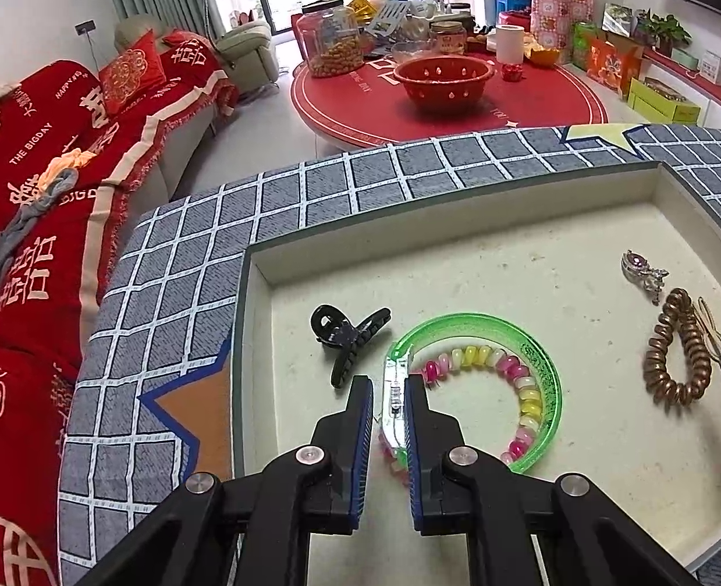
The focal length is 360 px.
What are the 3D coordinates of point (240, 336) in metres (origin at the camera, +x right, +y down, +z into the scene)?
(-0.057, 0.020, 0.162)

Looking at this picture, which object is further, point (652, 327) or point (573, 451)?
point (652, 327)

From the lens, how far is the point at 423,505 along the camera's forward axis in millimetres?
64

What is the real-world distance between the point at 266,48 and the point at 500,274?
2297 millimetres

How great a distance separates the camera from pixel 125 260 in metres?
0.28

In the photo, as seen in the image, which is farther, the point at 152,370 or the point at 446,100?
the point at 446,100

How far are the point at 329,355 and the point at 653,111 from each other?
6.482ft

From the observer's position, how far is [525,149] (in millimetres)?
266

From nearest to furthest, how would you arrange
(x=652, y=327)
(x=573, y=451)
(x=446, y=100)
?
(x=573, y=451)
(x=652, y=327)
(x=446, y=100)

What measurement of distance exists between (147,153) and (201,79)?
782 millimetres

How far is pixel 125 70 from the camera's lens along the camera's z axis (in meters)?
1.29

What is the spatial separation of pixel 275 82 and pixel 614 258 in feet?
8.04

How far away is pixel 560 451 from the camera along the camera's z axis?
4.84 inches

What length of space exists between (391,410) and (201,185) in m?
1.62

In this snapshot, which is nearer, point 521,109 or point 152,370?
point 152,370

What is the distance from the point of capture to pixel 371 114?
2.010ft

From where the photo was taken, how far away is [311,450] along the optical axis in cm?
7.8

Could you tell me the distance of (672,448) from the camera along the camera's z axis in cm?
10.5

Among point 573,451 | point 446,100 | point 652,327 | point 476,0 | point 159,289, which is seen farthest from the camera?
point 476,0

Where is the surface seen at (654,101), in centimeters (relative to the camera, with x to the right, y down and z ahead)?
(140.8, -95.1, 111.7)

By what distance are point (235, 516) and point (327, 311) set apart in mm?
110

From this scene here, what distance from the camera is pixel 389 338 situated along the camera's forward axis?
6.94 inches

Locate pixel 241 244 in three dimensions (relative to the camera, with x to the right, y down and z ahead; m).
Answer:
(-0.089, -0.036, 0.258)
